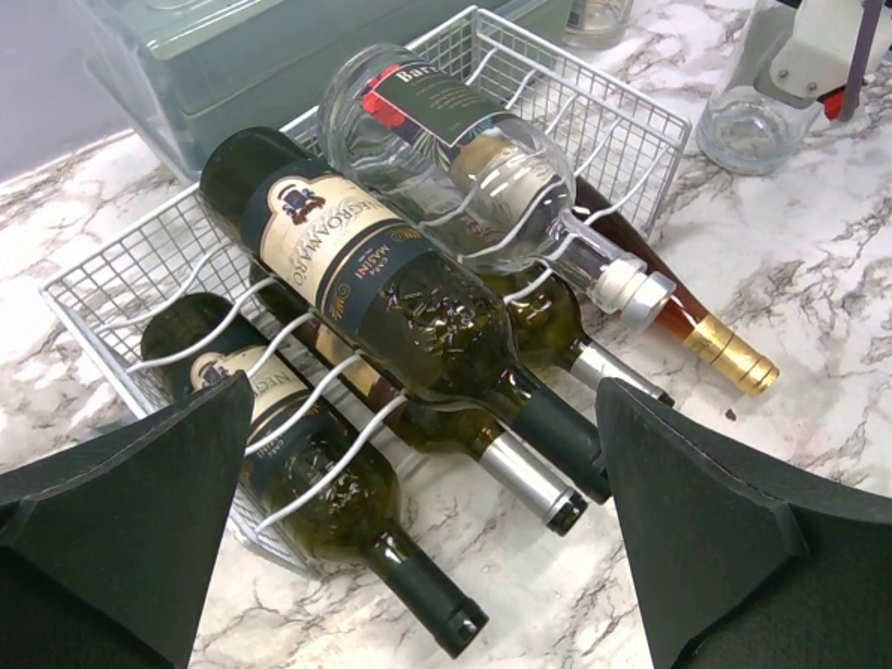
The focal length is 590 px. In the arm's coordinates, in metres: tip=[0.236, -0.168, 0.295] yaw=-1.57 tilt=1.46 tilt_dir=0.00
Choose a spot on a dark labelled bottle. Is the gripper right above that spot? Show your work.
Dark labelled bottle: at (371, 295)
Where the gripper would land: (454, 582)
Gap right in the picture ≈ -0.037 m
Gap up in the picture ≈ 0.107 m
Picture right, in the arm's axes = (cos(yaw), sin(yaw)) = (cos(-1.57), sin(-1.57)) = (0.001, -1.000)
Picture up, in the arm's axes = (-sin(yaw), cos(yaw)) = (1.000, 0.001)
Move = gap right × picture right + gap up × picture up = -0.037 × (0.001, -1.000) + 0.107 × (1.000, 0.001) = (0.107, 0.037) m
Target = tip + move = (0.236, -0.168) + (0.107, 0.037) = (0.343, -0.131) m
Length of the move = √(0.107² + 0.037²) = 0.113 m
Lined up (within 0.02 m)? 0.113 ≥ 0.02, so no
